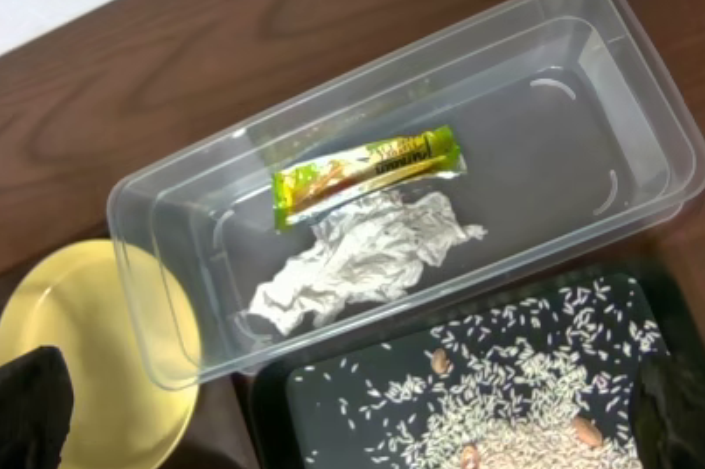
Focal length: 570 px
distance from fingertips to the yellow-green foil wrapper near column 322, row 182 in centimeters? Tell me briefly. About 30.7 cm from the yellow-green foil wrapper near column 322, row 182.
How big is the sideways gap from the hand to the black tray near column 637, row 279, and which way in centimeters? Tell me briefly. That's 18.3 cm right.
10 cm forward along the gripper axis — would that still leave it short of the black tray near column 637, row 279? (yes/no) yes
